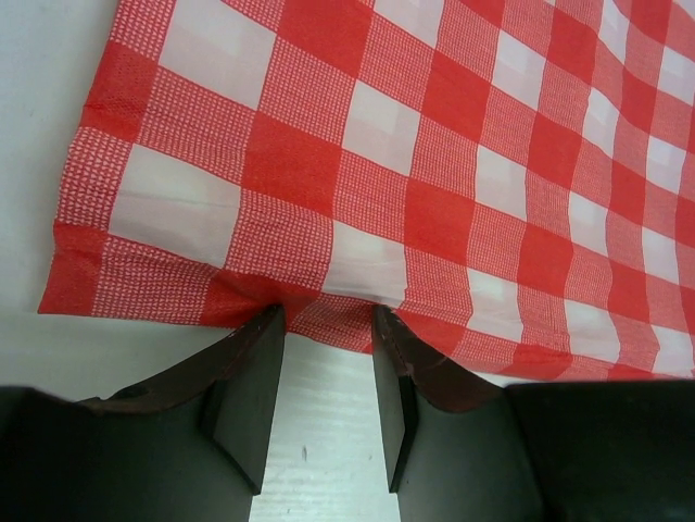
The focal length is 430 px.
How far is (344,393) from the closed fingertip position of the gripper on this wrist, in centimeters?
3.9

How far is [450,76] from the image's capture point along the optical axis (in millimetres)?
180

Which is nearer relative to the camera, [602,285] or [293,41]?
[293,41]

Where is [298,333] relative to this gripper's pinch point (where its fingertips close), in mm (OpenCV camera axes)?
(-13, 8, 5)

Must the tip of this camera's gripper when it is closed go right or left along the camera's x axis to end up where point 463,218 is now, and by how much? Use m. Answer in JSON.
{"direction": "right", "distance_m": 0.053}

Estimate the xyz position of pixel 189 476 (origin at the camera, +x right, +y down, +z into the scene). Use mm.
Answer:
(-23, 30, 61)

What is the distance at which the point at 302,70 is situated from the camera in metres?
0.144

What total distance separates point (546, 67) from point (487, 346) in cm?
14.1

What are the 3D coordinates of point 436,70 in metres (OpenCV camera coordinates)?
(0.036, -0.082, 0.176)

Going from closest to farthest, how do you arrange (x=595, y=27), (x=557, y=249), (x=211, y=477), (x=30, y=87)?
1. (x=211, y=477)
2. (x=30, y=87)
3. (x=557, y=249)
4. (x=595, y=27)

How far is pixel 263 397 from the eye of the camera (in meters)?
0.114

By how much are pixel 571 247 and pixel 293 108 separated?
0.153 meters

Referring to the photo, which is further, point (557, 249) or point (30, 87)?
point (557, 249)

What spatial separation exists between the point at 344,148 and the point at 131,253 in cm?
7.8

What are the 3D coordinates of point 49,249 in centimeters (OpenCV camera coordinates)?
(-8.8, -0.5, 12.4)

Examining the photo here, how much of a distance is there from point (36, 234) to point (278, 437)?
0.103 meters

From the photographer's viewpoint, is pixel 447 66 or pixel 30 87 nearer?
pixel 30 87

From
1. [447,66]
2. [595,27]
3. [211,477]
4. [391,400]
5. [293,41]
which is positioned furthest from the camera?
[595,27]

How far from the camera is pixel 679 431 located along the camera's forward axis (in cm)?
3.2

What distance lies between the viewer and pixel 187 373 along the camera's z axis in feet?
0.280

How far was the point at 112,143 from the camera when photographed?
0.111 meters

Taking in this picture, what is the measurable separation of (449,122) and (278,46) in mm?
77

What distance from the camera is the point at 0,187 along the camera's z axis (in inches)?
4.66

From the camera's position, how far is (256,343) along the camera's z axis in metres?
0.106

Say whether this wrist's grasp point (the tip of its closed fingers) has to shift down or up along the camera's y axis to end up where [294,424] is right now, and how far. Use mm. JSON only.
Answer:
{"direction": "down", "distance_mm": 43}

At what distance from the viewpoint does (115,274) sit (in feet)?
0.386
